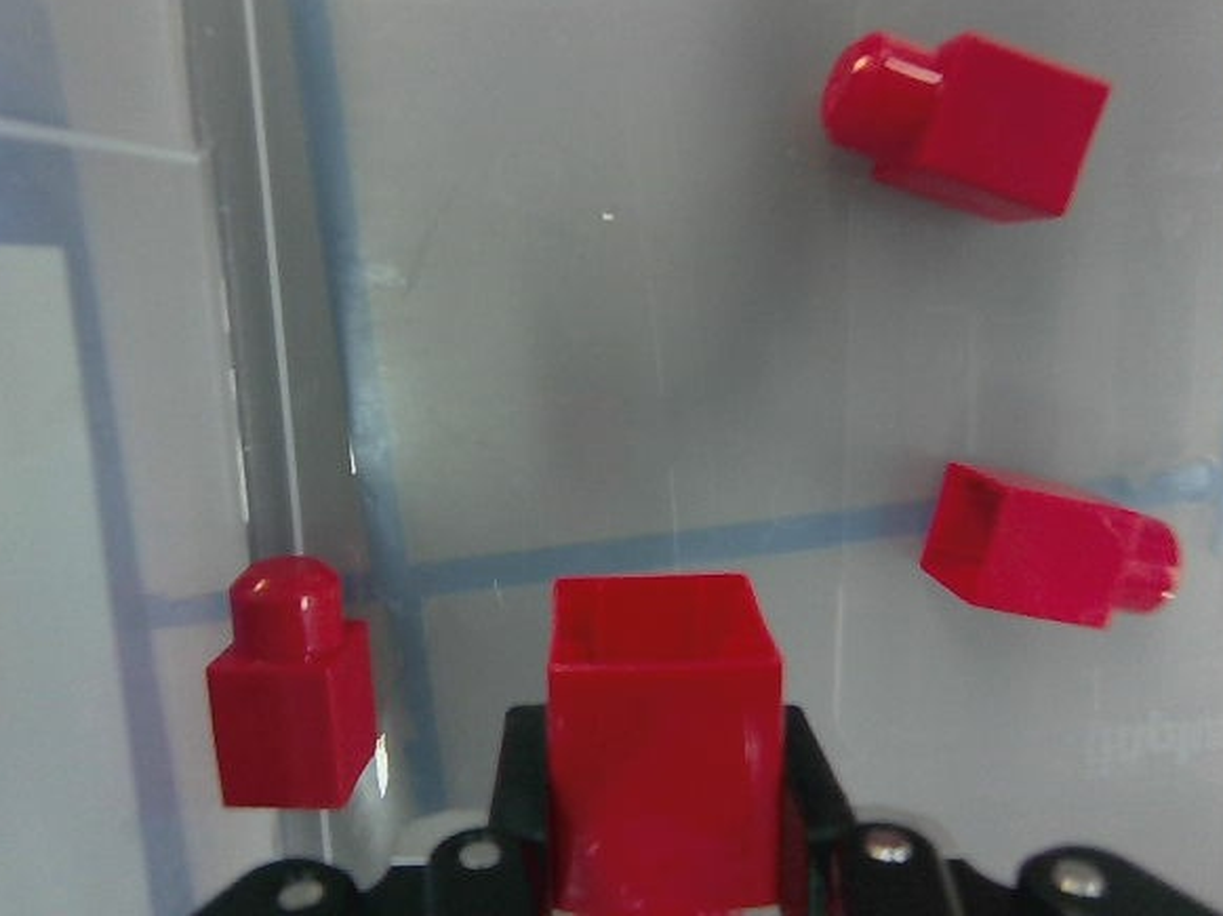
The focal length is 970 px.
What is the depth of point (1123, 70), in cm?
25.5
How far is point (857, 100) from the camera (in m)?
0.23
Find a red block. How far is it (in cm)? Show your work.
Pixel: (977, 125)
Edge pixels: (833, 73), (1080, 161)
Span in the image = √((1080 - 833)² + (161 - 73)²) = 262 px
Real span ≈ 6.1 cm
Depth = focal length × real span / span in the image = 970 × 6.1 / 262 = 22.6 cm
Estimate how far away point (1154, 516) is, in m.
0.28
